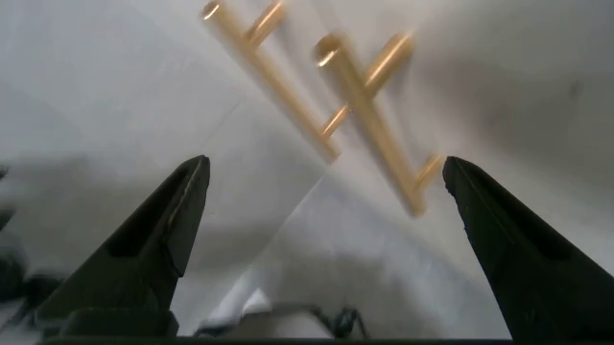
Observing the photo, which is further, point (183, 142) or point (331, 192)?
point (331, 192)

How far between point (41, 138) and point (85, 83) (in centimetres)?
10.8

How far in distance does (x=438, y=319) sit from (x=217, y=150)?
0.56 metres

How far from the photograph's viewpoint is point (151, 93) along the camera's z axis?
53.2cm

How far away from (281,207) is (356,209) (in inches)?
8.10

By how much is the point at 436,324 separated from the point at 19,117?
0.79m

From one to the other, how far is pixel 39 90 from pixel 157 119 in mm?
163

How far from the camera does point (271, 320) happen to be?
650 mm

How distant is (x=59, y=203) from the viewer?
542 millimetres

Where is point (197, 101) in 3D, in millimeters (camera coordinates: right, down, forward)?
(-200, -130, 584)

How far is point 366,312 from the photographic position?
2.294 feet

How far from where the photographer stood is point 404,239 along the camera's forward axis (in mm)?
723

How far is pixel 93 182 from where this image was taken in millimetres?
555

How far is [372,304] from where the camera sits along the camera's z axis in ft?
2.28

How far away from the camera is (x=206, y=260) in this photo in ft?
2.64

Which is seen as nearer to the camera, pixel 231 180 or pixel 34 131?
pixel 34 131

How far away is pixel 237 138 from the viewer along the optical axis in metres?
0.68

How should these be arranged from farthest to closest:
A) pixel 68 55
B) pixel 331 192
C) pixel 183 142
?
pixel 331 192 → pixel 183 142 → pixel 68 55

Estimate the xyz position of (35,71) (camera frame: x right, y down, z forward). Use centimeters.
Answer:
(-37.2, -13.8, 43.4)

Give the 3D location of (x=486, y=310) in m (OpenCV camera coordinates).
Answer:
(0.339, 0.262, 0.587)

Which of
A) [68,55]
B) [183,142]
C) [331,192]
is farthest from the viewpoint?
[331,192]

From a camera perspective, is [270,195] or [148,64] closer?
[148,64]

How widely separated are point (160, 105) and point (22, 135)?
196 mm
